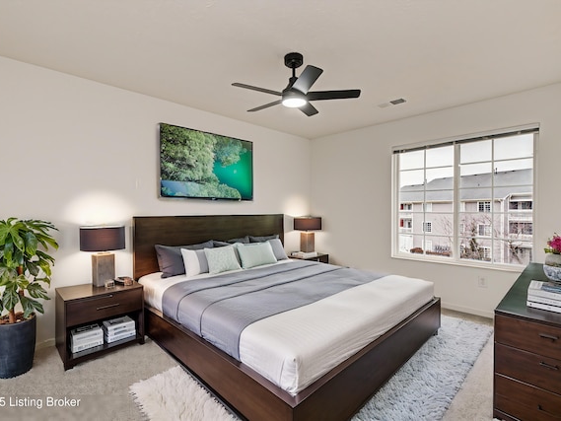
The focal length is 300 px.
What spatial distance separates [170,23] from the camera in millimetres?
2201

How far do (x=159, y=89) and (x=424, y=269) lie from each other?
4.19 meters

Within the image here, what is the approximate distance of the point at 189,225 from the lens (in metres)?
3.92

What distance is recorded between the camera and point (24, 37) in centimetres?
242

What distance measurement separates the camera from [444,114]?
4025 mm

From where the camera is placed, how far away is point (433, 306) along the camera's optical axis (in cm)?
299

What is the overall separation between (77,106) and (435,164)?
177 inches

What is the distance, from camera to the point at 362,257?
494 centimetres

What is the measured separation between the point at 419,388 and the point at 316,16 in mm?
2844

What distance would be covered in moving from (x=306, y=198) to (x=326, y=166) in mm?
727

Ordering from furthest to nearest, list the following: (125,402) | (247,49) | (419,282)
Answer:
(419,282) > (247,49) > (125,402)

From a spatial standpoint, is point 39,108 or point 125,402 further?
point 39,108

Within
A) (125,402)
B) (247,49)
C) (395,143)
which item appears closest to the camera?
(125,402)

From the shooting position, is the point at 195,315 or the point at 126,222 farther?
the point at 126,222

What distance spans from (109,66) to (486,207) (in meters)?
4.58

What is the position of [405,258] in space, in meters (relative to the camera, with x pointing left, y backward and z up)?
(-1.88, -4.43, -0.73)

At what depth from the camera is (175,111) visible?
3844mm

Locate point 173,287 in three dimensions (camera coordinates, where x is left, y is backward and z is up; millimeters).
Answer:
(1053, -2932, -756)

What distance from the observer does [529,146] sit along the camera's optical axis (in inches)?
136

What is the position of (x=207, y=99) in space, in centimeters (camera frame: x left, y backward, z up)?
(90, -368, 137)

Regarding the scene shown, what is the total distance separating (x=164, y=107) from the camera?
374cm

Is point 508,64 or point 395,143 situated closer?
point 508,64

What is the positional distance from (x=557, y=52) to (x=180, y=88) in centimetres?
365
